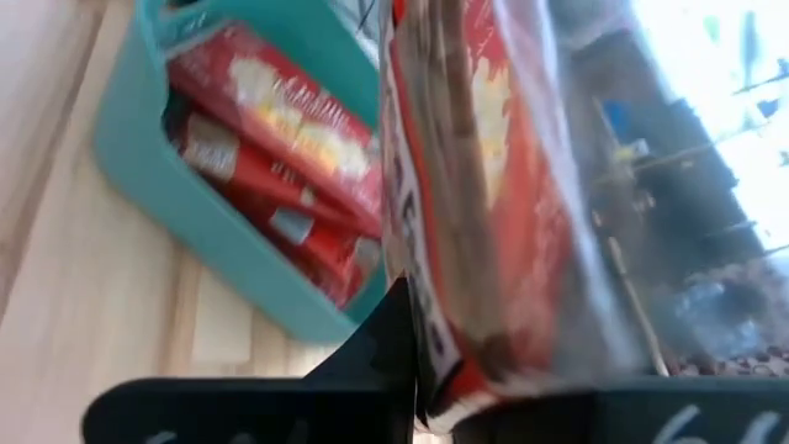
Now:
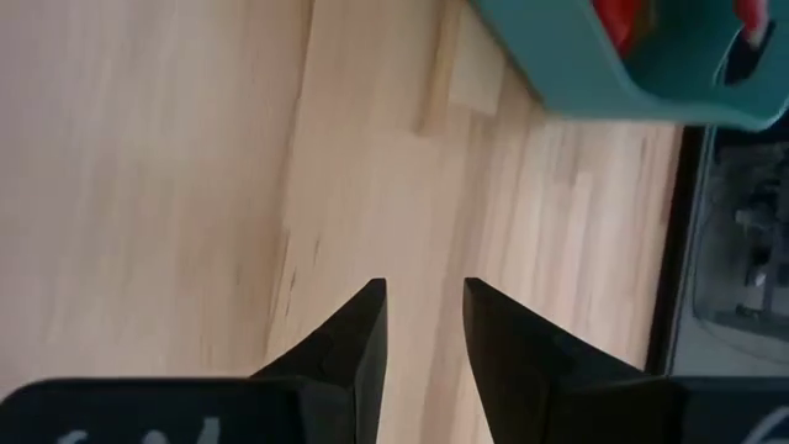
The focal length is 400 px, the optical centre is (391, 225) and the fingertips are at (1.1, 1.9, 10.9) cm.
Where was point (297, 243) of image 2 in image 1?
out of view
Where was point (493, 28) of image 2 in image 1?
[234, 285]
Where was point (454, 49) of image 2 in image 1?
[195, 307]
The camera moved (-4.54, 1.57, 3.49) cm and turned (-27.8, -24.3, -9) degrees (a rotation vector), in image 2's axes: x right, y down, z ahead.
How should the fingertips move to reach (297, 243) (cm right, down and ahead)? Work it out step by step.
Match in image 1: out of view, so can't triangulate
Depth by eye ≈ 21.0 cm
Right of the camera = (x - centre x) · depth / focal length = (297 - 391) · 21.0 / 400 = -4.9 cm
Down from the camera = (y - centre y) · depth / focal length = (243 - 225) · 21.0 / 400 = 0.9 cm
Offset = (right, down, depth) - fingertips = (-4.9, 0.9, 21.0) - (1.1, 1.9, 10.9) = (-6.0, -1.0, 10.1) cm
Would the fingertips close on that exact spot? no
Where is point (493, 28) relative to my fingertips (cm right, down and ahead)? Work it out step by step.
Match in image 1: (234, 285)
Lens distortion: small
Corrected for the turn = (234, 285) rotated by (27.8, 24.3, 9) degrees = (419, 74)
Disparity in x = 419 - 493 = -74 px
Pixels from centre = 419 - 391 = 28 px
Depth = (focal length · move right - pixels from centre · move ahead) / disparity = (400 · (-4.54) - 28 · 3.49) / (-74) = (-1816 - 97.72) / (-74) = -1913.72 / (-74) = 25.9 cm
Right of the camera = (x - centre x) · depth / focal length = (493 - 391) · 25.9 / 400 = 6.6 cm
Down from the camera = (y - centre y) · depth / focal length = (28 - 225) · 25.9 / 400 = -12.8 cm
Offset = (right, down, depth) - fingertips = (6.6, -12.8, 25.9) - (1.1, 1.9, 10.9) = (5.5, -14.7, 15.0) cm
Would the fingertips close on that exact spot? no
